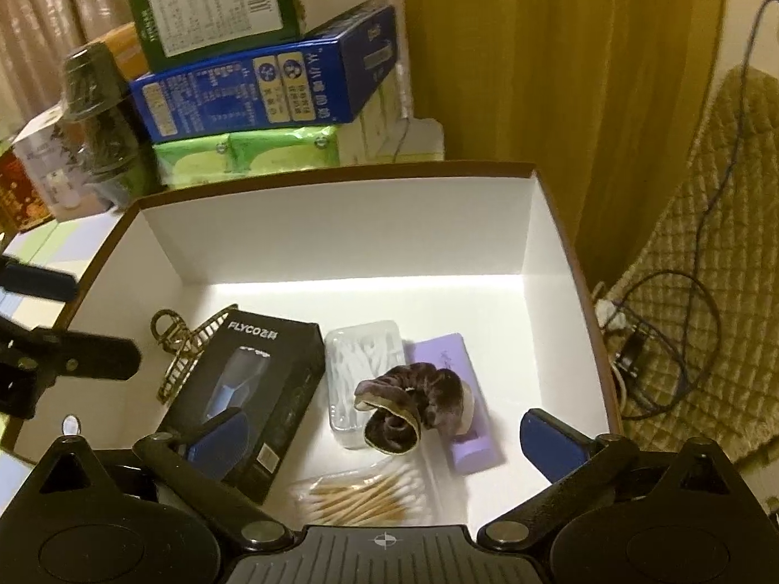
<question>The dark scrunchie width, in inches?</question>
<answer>2.2 inches</answer>
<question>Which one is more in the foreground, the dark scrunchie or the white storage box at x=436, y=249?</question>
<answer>The dark scrunchie</answer>
